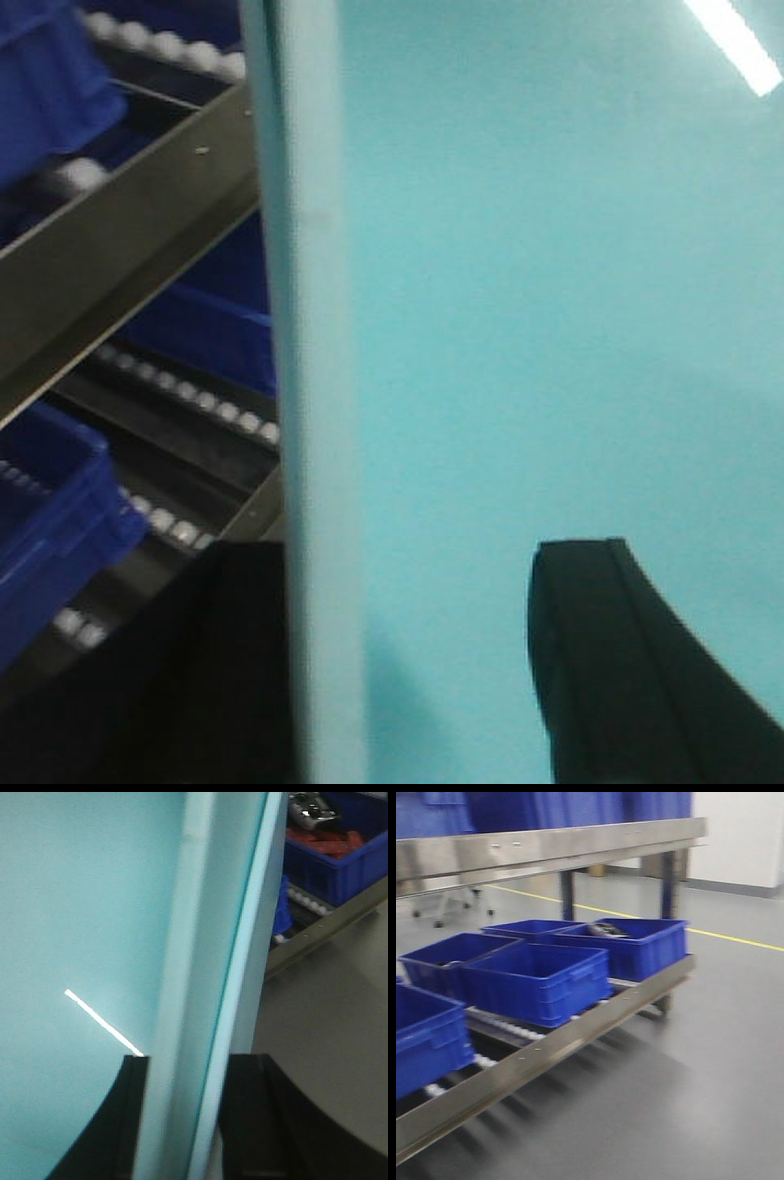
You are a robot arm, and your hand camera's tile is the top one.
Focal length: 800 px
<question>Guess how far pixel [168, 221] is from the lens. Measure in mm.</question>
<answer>543 mm.</answer>
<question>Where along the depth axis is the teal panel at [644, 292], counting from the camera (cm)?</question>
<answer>It's about 18.3 cm away.</answer>
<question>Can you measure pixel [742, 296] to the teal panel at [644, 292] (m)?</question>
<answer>Best guess: 0.025 m.</answer>
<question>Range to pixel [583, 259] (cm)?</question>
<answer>About 18.1 cm from the camera.</answer>
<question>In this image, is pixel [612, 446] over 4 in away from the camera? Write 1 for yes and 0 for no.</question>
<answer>1</answer>
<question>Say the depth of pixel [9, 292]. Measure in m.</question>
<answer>Maybe 0.455 m.</answer>
